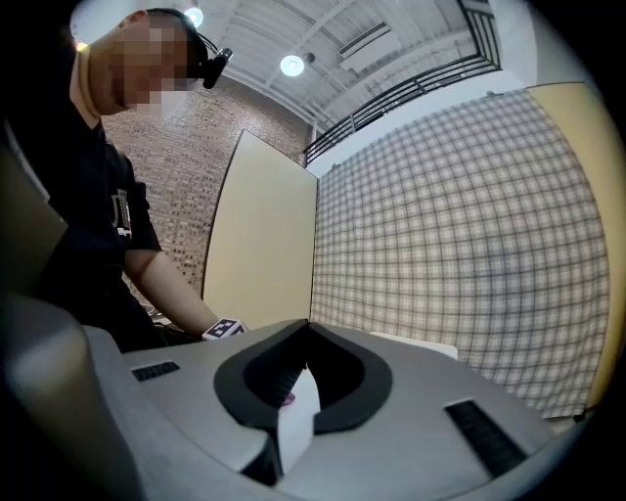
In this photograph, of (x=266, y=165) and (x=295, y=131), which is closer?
(x=266, y=165)

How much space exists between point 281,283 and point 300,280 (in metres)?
0.199

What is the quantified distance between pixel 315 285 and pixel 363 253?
1.750 feet

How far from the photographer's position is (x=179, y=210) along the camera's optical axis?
167.1 centimetres

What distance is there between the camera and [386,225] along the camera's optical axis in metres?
0.837

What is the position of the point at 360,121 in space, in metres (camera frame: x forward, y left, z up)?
(2.185, -0.882, 2.347)

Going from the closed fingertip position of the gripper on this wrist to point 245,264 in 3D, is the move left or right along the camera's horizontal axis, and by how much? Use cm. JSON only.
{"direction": "left", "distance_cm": 41.8}

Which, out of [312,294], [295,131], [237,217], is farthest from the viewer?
[295,131]

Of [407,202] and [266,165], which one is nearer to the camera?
[407,202]

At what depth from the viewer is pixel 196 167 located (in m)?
1.823

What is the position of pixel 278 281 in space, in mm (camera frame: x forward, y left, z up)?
(1050, 254, -244)

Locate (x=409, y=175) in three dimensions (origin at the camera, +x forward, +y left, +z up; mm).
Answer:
(748, -582, 437)

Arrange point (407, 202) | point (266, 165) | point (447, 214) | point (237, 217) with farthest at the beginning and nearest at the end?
point (266, 165) → point (237, 217) → point (407, 202) → point (447, 214)

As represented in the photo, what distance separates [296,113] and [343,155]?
2769 millimetres

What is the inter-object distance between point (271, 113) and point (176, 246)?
370.6 centimetres

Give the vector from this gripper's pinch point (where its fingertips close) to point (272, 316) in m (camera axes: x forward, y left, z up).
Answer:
(0.872, 0.282, -0.436)

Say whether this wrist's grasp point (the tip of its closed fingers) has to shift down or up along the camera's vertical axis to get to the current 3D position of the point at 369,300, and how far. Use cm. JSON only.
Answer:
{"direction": "down", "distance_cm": 27.0}

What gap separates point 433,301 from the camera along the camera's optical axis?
569mm

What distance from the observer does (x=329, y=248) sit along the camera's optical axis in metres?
1.214

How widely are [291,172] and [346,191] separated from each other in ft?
1.714

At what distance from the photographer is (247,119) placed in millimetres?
2457

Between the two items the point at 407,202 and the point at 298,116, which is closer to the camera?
the point at 407,202

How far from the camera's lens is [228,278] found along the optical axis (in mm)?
789

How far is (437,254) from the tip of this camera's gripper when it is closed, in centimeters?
78.3

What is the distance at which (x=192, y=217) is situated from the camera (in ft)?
5.871

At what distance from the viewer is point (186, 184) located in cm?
173.2

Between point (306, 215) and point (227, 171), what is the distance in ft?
2.434
